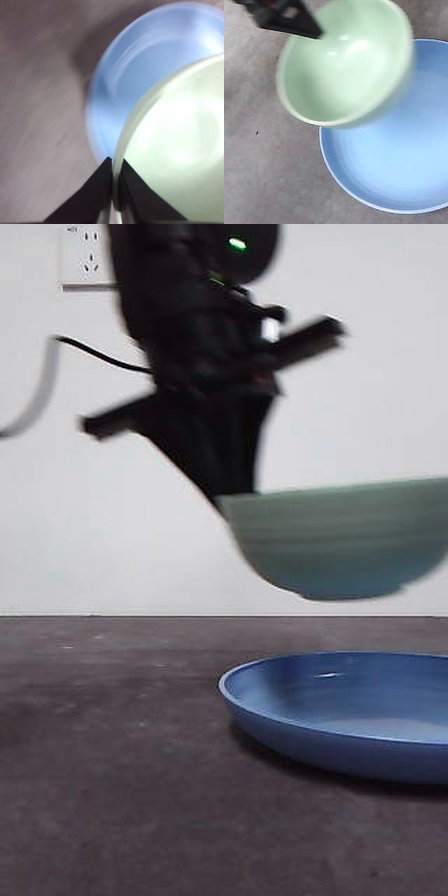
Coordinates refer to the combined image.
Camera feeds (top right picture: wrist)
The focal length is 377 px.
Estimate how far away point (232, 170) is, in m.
0.485
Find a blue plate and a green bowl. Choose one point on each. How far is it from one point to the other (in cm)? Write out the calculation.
Blue plate: pixel (427, 141), depth ≈ 39.5 cm
Green bowl: pixel (347, 59), depth ≈ 41.6 cm
Gap across the image ≈ 11.9 cm
Depth gap = 41.6 - 39.5 = 2.1 cm
Distance = √(gap across the image² + depth gap²) = √(11.9² + 2.1²) = 12.1 cm
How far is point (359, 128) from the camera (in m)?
0.432
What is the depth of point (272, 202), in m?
0.437
